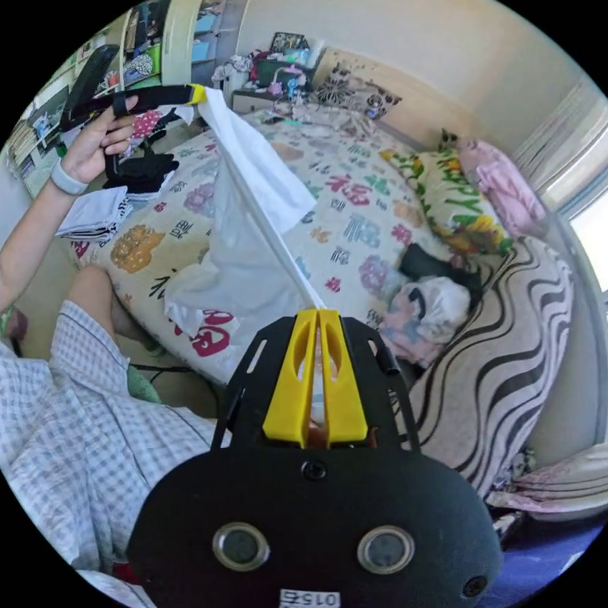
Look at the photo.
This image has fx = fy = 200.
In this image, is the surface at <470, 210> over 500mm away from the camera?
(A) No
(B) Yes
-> B
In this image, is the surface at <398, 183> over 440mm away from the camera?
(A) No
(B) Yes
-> B
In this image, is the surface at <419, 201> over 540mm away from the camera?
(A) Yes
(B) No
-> A
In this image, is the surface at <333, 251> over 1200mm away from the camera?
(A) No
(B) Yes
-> A
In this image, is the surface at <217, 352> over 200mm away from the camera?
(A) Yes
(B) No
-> A
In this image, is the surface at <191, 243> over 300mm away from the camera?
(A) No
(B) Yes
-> B
